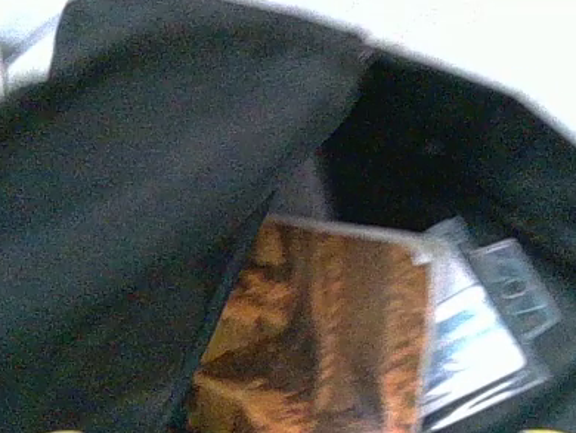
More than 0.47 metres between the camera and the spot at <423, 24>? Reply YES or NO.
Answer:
NO.
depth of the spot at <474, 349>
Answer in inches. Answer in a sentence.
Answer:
The z-distance from the camera to the spot at <474, 349> is 11.5 inches.
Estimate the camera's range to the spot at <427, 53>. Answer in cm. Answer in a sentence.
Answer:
The distance from the camera to the spot at <427, 53> is 36.0 centimetres.
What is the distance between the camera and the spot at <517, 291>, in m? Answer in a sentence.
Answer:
From the viewpoint of this photo, the spot at <517, 291> is 0.288 metres away.
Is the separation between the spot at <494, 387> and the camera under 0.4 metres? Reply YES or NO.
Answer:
YES.
